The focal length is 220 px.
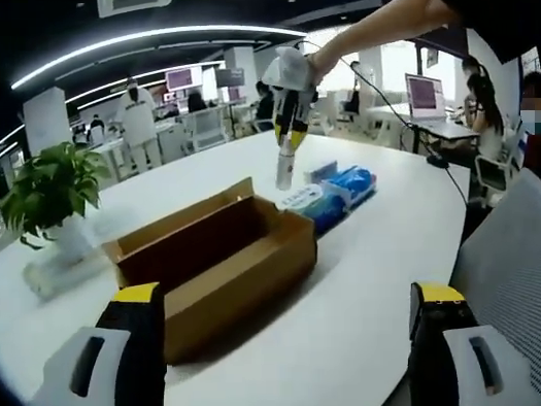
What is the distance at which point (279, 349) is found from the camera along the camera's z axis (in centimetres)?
23.6

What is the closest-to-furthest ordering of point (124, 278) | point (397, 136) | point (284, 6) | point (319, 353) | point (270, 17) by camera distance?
point (319, 353) < point (124, 278) < point (397, 136) < point (284, 6) < point (270, 17)

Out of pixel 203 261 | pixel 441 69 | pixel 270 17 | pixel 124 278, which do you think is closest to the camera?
pixel 124 278

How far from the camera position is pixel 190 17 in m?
2.94

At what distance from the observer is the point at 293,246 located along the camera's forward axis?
297mm

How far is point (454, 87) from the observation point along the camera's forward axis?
275.1 cm

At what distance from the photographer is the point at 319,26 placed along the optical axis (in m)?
4.27

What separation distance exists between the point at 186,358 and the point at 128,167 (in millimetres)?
3355

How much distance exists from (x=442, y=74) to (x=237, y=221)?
5.07 metres

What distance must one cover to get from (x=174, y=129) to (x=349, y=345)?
3236mm

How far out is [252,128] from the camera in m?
3.37

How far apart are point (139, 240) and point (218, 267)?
210 millimetres

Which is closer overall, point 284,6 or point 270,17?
point 284,6

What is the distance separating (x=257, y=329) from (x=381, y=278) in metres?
0.21

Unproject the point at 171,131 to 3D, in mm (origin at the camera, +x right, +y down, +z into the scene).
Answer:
(-1436, -1006, 2791)

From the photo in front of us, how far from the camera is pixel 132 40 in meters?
2.97

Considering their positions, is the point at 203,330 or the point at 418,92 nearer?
the point at 203,330

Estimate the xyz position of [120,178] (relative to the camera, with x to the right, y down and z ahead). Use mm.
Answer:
(-2249, -327, 2675)

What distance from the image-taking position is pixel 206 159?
98.7cm

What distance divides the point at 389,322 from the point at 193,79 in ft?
12.33

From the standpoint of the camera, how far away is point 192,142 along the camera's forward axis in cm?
268.1

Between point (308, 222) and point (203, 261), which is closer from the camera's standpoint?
point (308, 222)

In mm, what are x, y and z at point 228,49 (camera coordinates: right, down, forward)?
(-1425, -4801, 5589)
